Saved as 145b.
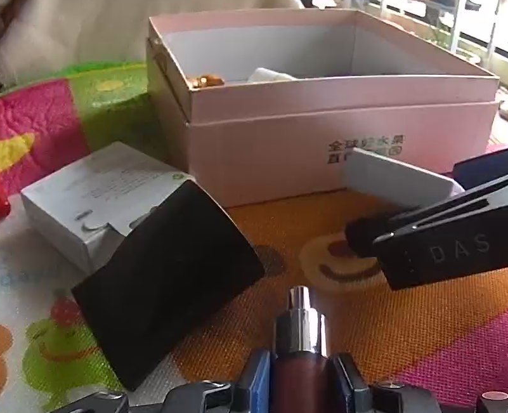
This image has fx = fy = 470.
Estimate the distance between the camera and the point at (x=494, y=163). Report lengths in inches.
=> 9.3
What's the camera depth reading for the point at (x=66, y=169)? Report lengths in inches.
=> 9.6
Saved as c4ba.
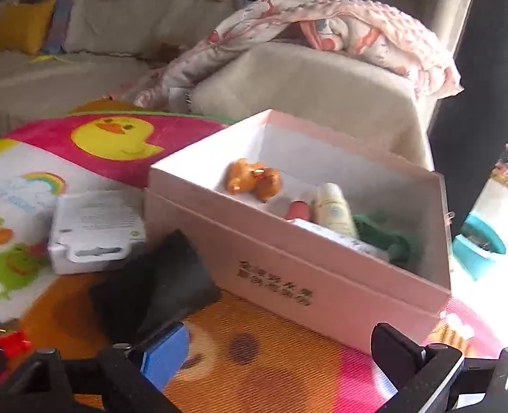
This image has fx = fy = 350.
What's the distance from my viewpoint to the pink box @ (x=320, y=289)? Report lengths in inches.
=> 7.7
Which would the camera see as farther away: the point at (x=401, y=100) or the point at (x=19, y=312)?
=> point at (x=401, y=100)
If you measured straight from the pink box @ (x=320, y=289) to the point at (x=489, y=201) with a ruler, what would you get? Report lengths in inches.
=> 99.0
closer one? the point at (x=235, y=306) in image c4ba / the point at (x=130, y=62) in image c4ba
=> point at (x=235, y=306) in image c4ba
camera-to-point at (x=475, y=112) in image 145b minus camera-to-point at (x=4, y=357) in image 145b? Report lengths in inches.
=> 4.3
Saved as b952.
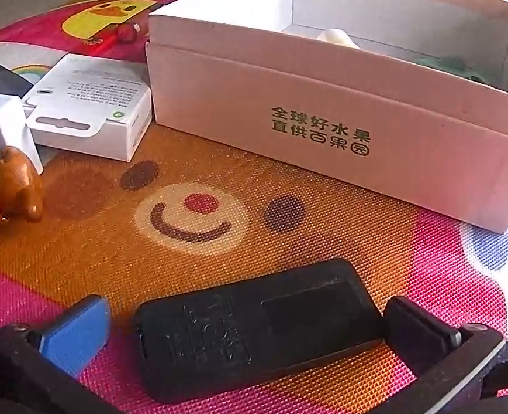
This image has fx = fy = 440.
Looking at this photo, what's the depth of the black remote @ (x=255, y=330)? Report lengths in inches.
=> 5.8
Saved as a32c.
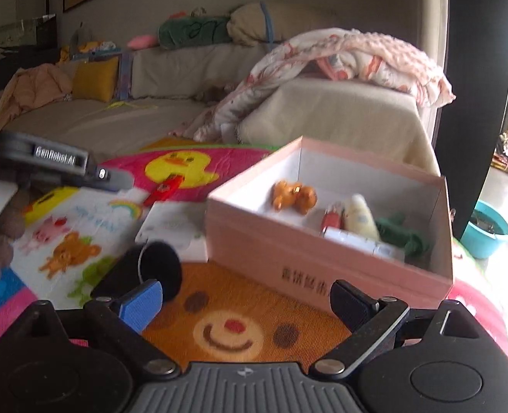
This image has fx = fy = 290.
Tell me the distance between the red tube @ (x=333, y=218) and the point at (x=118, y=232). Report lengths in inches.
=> 9.3
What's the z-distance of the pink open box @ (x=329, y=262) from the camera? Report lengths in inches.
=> 7.6
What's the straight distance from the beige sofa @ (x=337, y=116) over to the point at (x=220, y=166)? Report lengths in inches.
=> 8.5
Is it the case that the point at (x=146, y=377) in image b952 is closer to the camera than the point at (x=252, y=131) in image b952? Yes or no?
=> Yes
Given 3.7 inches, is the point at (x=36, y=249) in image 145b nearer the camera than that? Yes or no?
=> No
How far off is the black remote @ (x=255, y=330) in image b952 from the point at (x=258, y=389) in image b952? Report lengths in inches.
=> 0.8
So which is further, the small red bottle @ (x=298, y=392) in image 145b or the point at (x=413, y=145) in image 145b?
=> point at (x=413, y=145) in image 145b
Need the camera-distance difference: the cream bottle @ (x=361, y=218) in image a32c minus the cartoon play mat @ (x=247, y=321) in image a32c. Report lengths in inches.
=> 3.1
